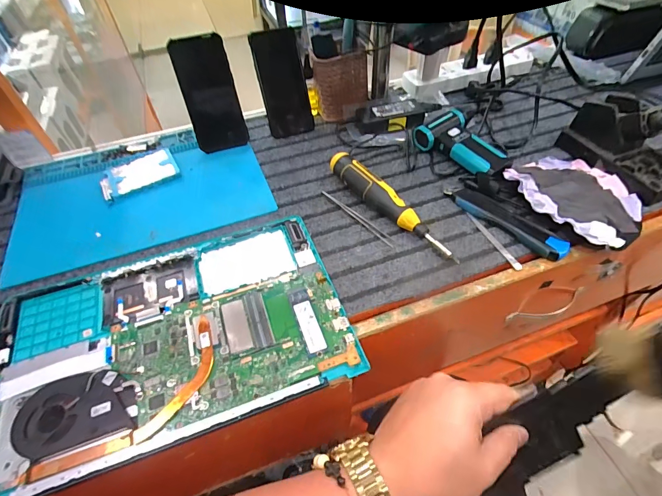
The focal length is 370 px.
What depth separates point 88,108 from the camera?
3.664ft

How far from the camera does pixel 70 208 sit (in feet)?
1.782

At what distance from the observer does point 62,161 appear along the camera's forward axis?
0.601m

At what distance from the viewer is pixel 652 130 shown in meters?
0.484

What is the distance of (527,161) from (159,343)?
0.562 m

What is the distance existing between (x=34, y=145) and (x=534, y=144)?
2.658 ft

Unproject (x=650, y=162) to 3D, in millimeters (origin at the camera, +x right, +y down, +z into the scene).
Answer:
(459, -123, 529)

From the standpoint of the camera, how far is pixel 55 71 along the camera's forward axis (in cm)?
99.6

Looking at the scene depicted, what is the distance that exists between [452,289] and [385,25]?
436mm

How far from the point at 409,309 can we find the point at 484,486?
174 millimetres

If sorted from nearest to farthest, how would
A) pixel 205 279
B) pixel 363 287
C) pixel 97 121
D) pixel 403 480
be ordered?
pixel 403 480 < pixel 363 287 < pixel 205 279 < pixel 97 121

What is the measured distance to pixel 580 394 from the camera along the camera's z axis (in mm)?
324

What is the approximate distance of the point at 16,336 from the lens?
41.0cm

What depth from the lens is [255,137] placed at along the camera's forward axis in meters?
0.635

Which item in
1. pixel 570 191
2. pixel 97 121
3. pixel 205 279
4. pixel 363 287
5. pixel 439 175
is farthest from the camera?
pixel 97 121

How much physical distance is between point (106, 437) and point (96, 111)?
46.25 inches

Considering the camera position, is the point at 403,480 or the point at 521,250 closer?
the point at 403,480

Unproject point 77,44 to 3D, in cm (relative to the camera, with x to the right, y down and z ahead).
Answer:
(-78.5, -63.1, 114.2)

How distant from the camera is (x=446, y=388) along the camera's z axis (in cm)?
29.9

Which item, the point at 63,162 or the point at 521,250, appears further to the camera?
the point at 63,162

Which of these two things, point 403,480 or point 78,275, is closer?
point 403,480

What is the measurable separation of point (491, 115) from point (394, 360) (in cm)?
46.2

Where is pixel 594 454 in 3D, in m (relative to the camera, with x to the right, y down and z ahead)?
(0.696, 0.546, 0.973)
